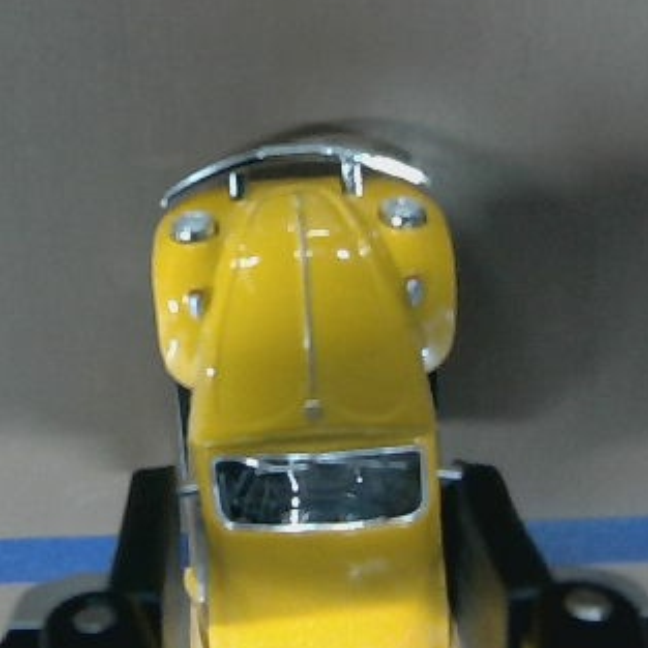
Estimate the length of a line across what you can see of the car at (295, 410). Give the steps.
Actual size ~ 3.6 cm
Edge pixels: (183, 410), (435, 410)
Apparent size = 435 - 183 = 252 px
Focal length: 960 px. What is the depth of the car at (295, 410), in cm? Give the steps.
Distance = focal length * actual size / apparent size = 960 * 3.6 / 252 = 13.7 cm
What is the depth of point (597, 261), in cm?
17.1
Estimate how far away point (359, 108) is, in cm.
16.5
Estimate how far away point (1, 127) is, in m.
0.166
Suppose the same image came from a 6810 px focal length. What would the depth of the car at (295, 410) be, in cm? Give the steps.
Distance = focal length * actual size / apparent size = 6810 * 3.6 / 252 = 97.3 cm
